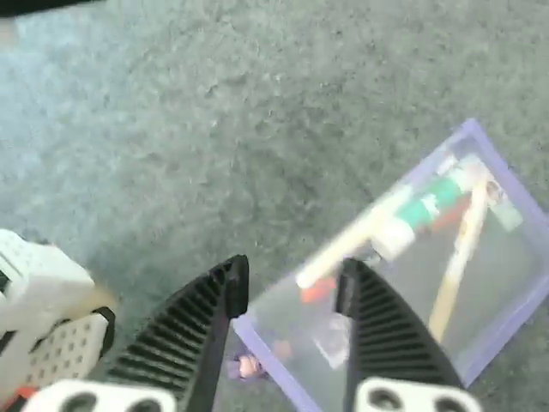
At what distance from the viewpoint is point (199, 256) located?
0.945 ft

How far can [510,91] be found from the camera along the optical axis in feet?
0.99

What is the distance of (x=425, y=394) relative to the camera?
0.242 feet

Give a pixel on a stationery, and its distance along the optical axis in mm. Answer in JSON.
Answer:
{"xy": [402, 215], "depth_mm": 281}

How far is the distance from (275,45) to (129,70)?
0.12m

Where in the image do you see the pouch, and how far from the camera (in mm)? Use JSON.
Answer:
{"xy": [503, 296], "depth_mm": 270}

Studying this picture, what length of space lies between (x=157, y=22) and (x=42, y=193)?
0.541 ft

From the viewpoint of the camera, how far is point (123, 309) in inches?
11.05

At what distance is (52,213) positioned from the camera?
0.936 feet

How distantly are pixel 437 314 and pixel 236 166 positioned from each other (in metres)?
0.18

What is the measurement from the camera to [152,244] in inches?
11.52

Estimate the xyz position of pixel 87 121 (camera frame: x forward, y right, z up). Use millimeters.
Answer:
(300, -151, 66)

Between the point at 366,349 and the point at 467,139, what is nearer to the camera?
the point at 366,349

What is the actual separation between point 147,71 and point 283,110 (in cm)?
11.4

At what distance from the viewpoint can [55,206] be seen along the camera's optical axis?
285mm

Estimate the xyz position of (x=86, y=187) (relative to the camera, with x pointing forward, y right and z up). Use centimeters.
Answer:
(29.0, -14.6, 1.4)

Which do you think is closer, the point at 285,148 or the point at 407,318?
the point at 407,318

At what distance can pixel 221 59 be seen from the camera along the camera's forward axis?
31.3 cm
